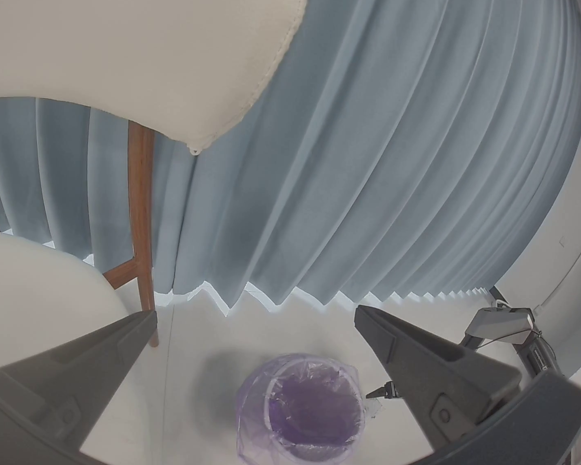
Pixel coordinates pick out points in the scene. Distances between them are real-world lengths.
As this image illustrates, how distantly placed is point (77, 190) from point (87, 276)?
1.295 ft

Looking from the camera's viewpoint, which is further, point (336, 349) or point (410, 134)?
point (336, 349)

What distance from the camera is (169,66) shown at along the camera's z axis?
6.9 centimetres

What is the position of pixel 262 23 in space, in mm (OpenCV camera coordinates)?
(-6, -72, 52)

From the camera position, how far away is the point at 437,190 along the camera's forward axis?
0.641 metres

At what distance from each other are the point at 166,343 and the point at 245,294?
33.6 cm

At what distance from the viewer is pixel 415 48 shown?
0.334 metres

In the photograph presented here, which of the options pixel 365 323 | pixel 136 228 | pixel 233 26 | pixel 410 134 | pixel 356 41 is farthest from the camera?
pixel 410 134

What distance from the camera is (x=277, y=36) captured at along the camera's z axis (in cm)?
5.7

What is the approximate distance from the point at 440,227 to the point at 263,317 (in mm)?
765

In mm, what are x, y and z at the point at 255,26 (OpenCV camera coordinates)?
(-9, -72, 53)

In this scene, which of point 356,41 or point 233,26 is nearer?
point 233,26

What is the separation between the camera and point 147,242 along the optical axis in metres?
0.245

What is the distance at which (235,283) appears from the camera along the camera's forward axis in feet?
2.040

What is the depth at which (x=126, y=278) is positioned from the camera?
245 millimetres

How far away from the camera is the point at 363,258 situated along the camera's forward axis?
28.10 inches

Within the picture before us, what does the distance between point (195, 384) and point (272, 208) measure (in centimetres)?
51.3

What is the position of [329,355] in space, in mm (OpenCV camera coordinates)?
(156, 452, 739)

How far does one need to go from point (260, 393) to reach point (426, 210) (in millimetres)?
717

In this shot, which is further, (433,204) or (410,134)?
(433,204)

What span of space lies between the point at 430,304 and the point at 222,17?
1.622m

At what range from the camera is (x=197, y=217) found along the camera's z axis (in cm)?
44.6

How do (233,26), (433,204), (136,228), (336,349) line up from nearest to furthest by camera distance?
(233,26)
(136,228)
(433,204)
(336,349)
